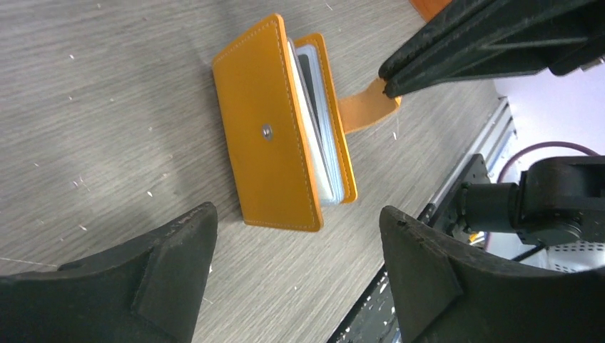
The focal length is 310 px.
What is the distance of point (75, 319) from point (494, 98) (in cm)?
65.0

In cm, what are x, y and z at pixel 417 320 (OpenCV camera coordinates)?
(3.8, 4.9, 10.1)

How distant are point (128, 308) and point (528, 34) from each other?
6.52 inches

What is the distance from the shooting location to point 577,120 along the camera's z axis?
54.4 centimetres

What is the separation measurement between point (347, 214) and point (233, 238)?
0.370 ft

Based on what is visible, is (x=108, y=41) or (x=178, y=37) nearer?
(x=108, y=41)

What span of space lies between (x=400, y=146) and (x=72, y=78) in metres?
0.292

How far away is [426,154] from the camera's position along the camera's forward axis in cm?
37.5

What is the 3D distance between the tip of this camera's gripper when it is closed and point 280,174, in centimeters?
2.4

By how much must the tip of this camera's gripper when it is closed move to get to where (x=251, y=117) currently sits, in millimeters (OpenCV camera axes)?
(-26, -49, 23)

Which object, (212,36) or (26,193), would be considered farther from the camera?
(212,36)

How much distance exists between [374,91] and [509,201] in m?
0.301

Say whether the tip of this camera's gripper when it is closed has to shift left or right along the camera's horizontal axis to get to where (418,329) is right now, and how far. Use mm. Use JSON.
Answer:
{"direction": "right", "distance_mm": 41}

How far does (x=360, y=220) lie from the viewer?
0.287 meters

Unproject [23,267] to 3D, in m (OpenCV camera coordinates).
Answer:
(-0.124, 0.042, 0.135)

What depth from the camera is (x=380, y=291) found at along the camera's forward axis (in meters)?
0.298

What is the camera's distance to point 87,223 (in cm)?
15.2

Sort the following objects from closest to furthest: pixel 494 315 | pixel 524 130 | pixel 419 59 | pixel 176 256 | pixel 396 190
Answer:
pixel 494 315
pixel 176 256
pixel 419 59
pixel 396 190
pixel 524 130

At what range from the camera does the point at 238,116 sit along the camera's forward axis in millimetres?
182

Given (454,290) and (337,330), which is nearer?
(454,290)

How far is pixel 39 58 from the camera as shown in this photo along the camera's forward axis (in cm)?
14.5

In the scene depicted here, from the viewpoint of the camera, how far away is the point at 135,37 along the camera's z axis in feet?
0.566

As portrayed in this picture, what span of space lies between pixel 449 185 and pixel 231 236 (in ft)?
1.050

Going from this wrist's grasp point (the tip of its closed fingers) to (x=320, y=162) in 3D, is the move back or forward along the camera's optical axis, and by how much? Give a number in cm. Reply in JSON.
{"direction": "forward", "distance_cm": 2.2}

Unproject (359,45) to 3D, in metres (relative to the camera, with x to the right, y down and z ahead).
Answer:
(0.057, -0.127, 0.305)

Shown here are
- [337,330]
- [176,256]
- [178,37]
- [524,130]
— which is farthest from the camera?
[524,130]

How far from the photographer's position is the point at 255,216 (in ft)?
0.619
